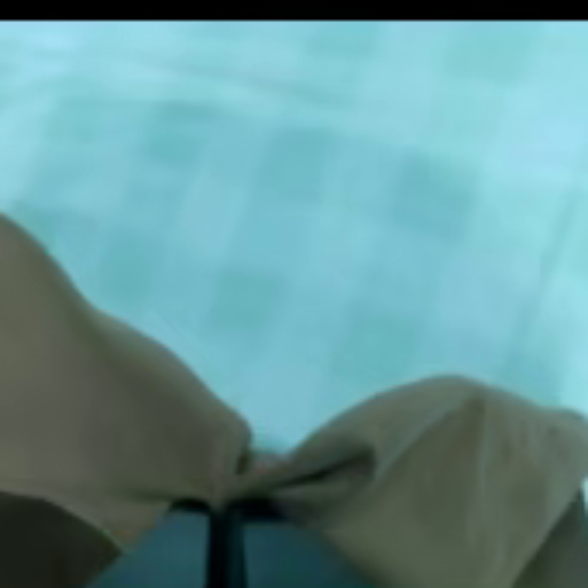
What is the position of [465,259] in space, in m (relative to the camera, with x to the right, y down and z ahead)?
(0.080, -0.016, 0.382)

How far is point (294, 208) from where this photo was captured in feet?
1.365

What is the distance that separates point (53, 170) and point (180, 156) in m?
0.086

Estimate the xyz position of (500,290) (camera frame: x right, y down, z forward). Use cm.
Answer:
(9.4, -0.1, 37.4)

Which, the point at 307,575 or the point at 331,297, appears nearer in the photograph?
the point at 307,575

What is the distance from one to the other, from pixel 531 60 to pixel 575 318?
0.124 meters

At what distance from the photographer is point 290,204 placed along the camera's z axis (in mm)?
417

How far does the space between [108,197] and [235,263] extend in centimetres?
9.3

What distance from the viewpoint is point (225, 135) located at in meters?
0.437

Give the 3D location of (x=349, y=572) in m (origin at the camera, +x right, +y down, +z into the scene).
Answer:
(0.010, 0.050, 0.140)

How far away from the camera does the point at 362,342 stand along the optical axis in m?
0.389

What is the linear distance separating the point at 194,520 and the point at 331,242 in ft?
0.842

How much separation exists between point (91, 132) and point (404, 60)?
0.184m

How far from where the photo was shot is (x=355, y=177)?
1.339 ft

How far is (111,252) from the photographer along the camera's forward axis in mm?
448

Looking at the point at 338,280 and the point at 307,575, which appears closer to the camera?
the point at 307,575

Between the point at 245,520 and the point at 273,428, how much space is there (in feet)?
0.759

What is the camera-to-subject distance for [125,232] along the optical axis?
447mm

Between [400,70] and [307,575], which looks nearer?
[307,575]

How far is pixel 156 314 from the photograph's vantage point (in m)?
0.431

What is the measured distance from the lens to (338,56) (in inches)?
16.68
